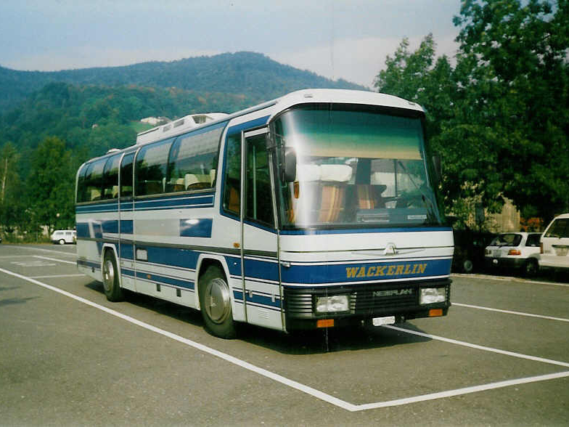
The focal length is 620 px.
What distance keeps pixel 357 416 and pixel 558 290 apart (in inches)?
460

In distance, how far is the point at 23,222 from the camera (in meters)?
65.3

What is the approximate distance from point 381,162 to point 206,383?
334 cm

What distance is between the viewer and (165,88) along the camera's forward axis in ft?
118

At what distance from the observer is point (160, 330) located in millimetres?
9464

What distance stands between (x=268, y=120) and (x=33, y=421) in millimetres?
4137

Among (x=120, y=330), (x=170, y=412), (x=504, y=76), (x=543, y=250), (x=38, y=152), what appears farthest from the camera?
(x=38, y=152)

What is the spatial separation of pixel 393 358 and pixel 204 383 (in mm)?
2350

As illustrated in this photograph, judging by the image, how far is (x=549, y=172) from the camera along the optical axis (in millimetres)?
19416

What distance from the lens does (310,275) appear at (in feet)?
22.8

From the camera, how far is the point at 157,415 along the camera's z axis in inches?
207

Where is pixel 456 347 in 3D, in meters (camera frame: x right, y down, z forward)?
(2.20, 1.71, 8.02)

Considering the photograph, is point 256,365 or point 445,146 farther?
point 445,146

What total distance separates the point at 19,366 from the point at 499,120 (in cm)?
1752

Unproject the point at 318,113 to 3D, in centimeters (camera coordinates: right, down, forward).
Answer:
(41, -118, 740)

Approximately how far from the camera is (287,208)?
7.09 metres

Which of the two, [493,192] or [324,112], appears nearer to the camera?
[324,112]

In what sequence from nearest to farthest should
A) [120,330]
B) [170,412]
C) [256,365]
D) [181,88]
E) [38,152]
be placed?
[170,412], [256,365], [120,330], [181,88], [38,152]

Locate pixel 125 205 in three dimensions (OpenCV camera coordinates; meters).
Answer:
(-3.11, -0.15, 12.14)

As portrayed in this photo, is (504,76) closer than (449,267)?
No

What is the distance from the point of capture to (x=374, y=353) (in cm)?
766

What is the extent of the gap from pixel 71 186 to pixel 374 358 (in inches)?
2696

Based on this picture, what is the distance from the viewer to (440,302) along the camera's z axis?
25.6 ft
